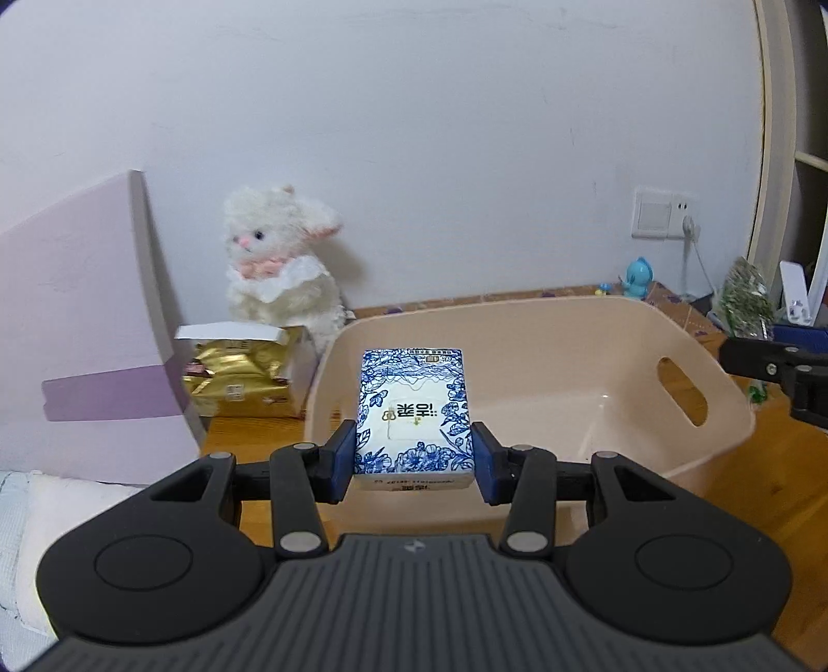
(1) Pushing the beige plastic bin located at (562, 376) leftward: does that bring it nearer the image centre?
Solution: yes
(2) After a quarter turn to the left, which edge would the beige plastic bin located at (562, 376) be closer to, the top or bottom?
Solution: top
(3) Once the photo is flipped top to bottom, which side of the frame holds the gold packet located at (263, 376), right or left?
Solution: left
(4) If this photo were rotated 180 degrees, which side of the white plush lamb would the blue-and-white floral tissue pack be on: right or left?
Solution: left
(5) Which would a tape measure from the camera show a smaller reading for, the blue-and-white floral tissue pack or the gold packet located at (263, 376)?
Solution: the blue-and-white floral tissue pack
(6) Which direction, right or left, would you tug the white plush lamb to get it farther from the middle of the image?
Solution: left
